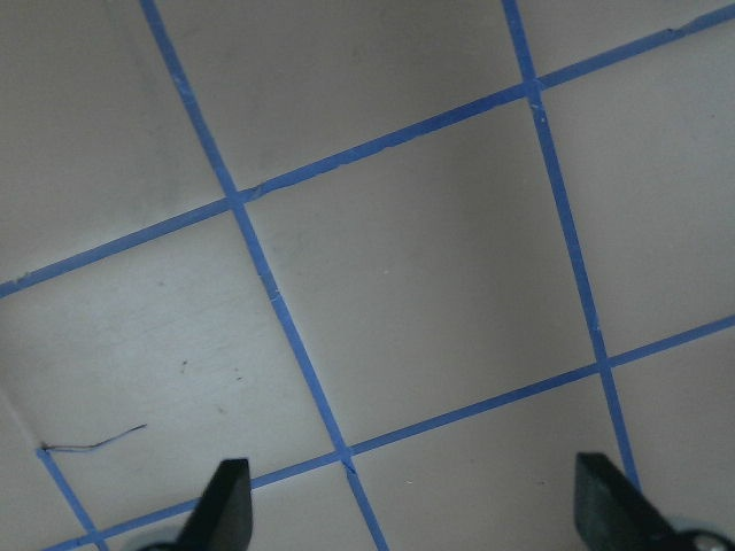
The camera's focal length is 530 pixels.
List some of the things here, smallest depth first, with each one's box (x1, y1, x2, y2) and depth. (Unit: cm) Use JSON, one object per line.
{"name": "dark blue thread", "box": [503, 0, 640, 488], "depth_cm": 38.3}
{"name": "dark blue thread", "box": [36, 449, 109, 551], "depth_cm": 47.3}

